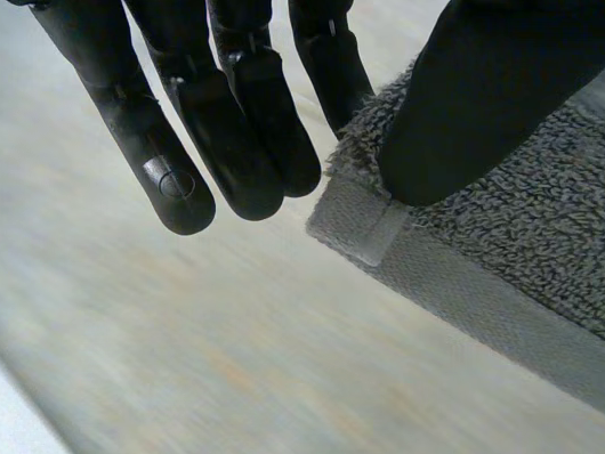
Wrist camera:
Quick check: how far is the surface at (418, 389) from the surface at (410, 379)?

Around 1.4 cm.

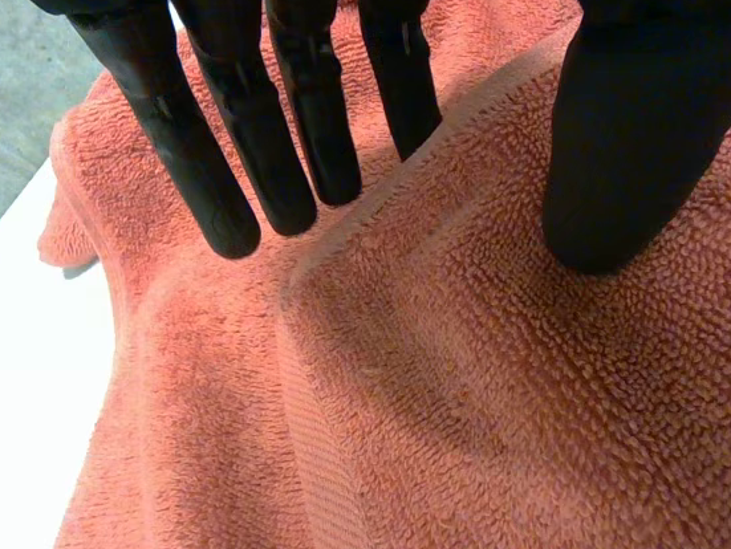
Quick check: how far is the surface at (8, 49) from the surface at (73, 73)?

Around 6.1 cm.

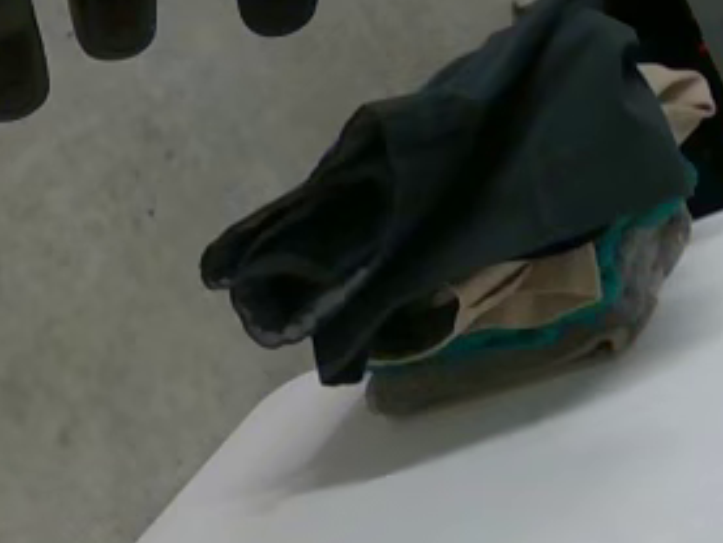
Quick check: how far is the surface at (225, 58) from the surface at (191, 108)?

Around 9.9 cm.

